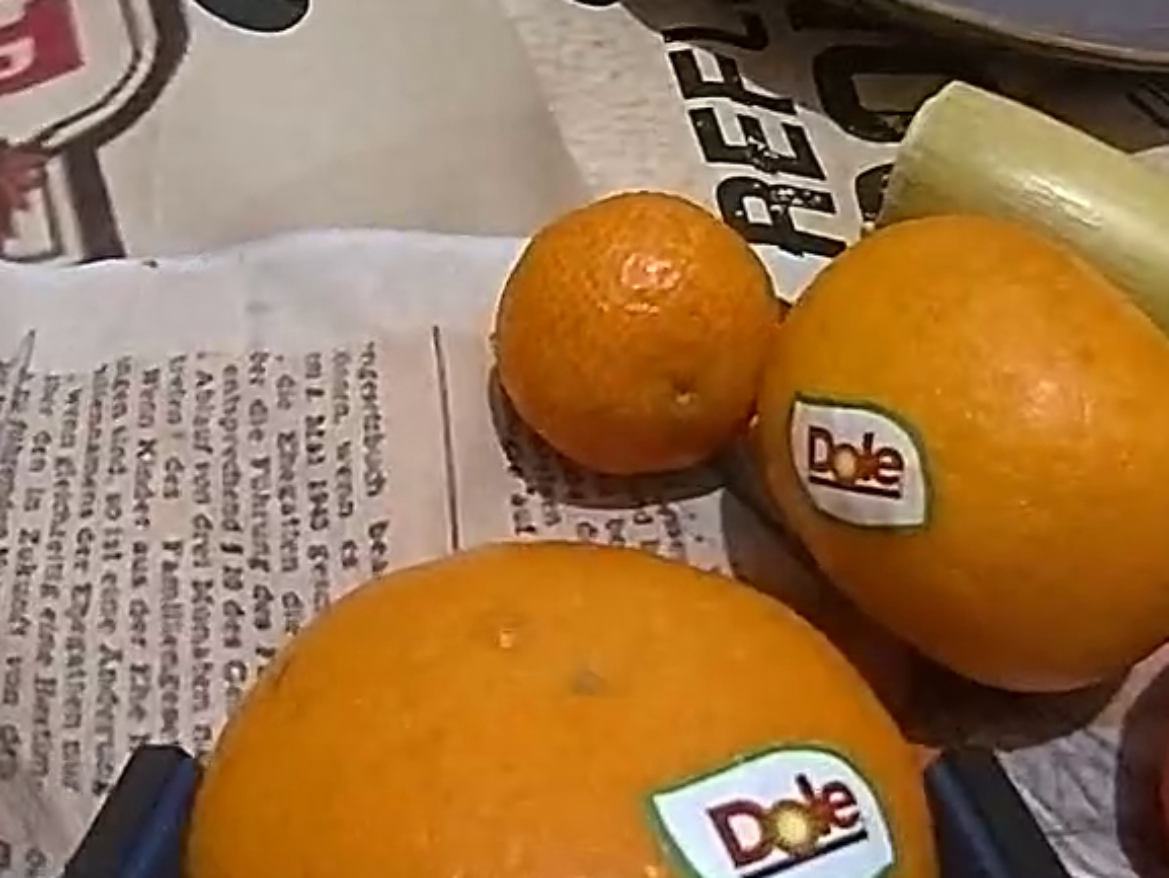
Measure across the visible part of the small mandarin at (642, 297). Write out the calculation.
Real span ≈ 3.8 cm
Opposite edges: (588, 475), (674, 196)
Span in pixels = √((674 − 588)² + (475 − 196)²) = 292 px
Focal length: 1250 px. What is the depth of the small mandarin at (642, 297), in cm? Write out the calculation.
Distance from the camera = focal length × real span ÷ span in pixels = 1250 × 3.8 ÷ 292 = 16.3 cm
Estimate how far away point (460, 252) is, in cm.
18.6
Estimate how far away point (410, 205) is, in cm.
19.1
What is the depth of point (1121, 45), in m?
0.21
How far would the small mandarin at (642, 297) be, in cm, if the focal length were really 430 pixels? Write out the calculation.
Distance from the camera = focal length × real span ÷ span in pixels = 430 × 3.8 ÷ 292 = 5.6 cm
